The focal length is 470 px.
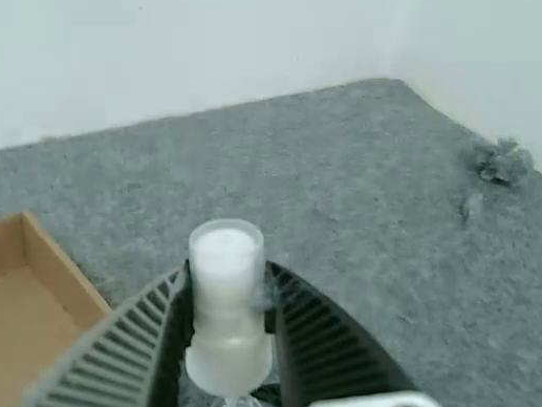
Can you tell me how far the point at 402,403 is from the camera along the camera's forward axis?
0.252 ft

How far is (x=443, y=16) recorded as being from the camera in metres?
0.644

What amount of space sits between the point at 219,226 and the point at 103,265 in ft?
0.723

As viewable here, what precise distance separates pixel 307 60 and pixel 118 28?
256 millimetres

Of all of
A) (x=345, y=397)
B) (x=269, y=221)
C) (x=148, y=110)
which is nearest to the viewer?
(x=345, y=397)

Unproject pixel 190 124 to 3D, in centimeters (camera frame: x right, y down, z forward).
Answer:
(-7.7, -7.5, 44.7)

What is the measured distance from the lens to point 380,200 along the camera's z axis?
1.432ft

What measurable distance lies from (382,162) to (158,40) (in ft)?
0.838

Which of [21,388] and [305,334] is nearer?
[305,334]

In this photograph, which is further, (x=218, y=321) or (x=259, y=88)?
(x=259, y=88)

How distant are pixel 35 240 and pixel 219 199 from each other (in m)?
0.138

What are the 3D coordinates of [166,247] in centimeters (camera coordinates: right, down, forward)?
(-7.6, 3.1, 33.9)

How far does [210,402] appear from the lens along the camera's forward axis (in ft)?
0.925

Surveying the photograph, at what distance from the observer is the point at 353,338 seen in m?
0.097

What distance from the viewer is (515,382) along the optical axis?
1.085ft

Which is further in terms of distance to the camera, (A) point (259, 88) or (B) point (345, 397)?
(A) point (259, 88)

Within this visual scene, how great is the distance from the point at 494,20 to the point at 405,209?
32.1cm

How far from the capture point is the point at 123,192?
1.214 ft

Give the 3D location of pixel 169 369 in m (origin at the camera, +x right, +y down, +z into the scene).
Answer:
(-0.021, 0.033, 0.095)

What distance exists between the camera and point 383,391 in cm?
8.3

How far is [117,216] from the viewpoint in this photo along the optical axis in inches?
13.85

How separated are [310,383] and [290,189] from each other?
12.78 inches

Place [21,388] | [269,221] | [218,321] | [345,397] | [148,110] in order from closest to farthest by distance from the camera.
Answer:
[345,397] < [218,321] < [21,388] < [269,221] < [148,110]
